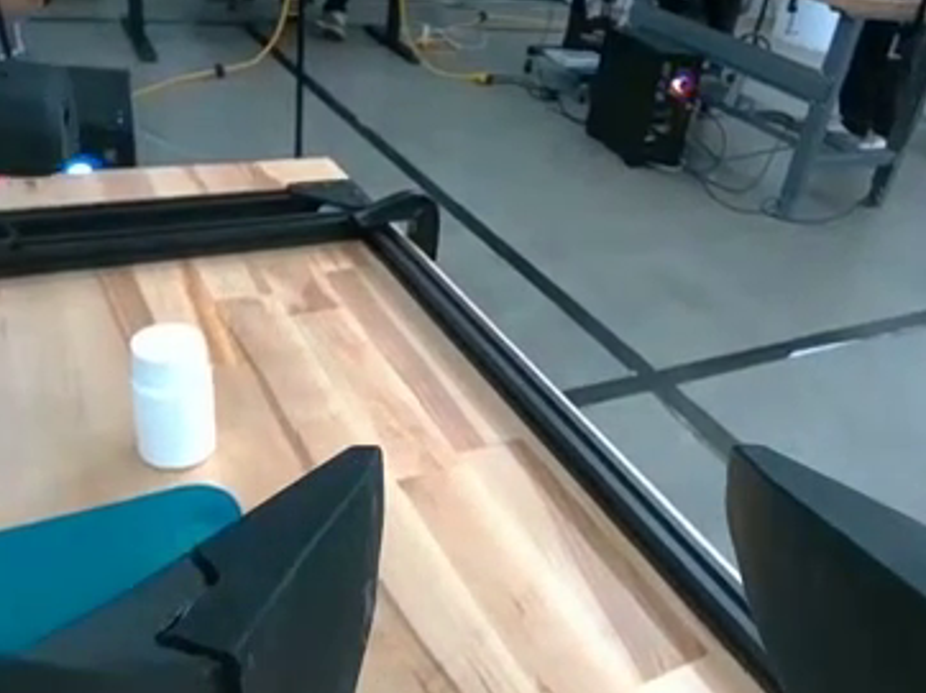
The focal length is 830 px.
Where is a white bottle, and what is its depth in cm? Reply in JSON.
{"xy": [175, 402], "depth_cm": 42.2}
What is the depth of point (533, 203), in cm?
316.9
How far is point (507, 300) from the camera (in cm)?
249.0
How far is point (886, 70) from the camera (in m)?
3.47
